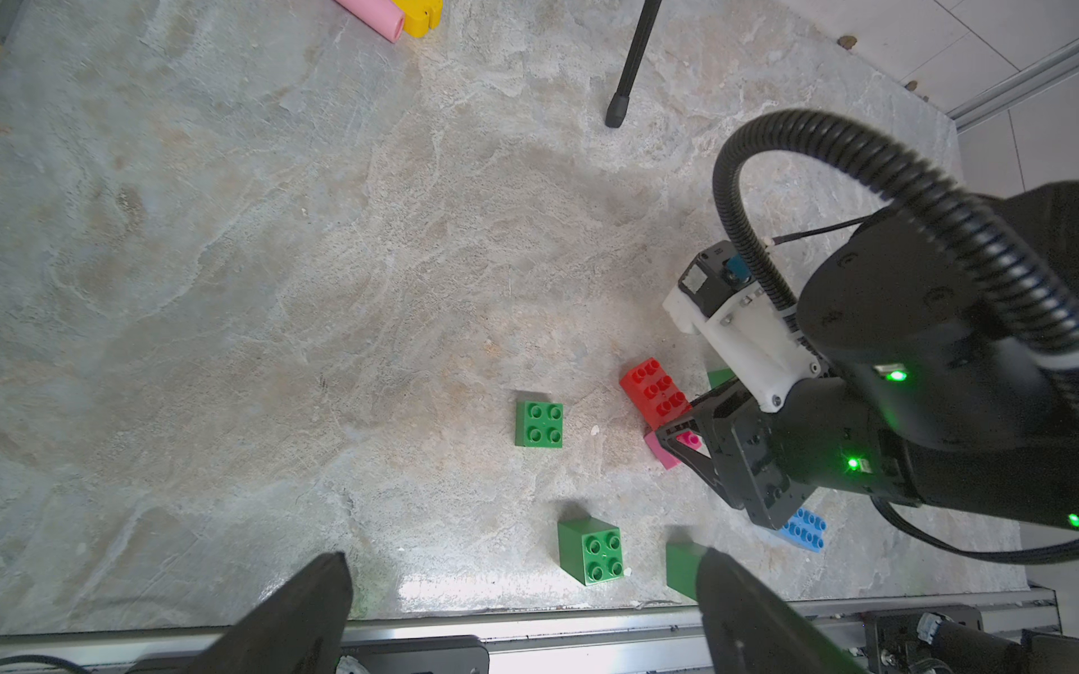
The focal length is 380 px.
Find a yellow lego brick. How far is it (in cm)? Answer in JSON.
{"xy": [425, 22], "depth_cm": 30.2}
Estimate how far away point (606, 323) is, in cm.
33.0
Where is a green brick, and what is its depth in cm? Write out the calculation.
Location: (590, 541)
Opposite edges: (559, 553), (622, 549)
Size in the image = √((622 − 559)² + (553 − 549)²) = 63 px
Real size ≈ 4.6 cm
Depth = focal length × real size ÷ size in the image = 380 × 4.6 ÷ 63 = 27.7 cm
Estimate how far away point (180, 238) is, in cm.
23.3
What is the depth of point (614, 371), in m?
0.33
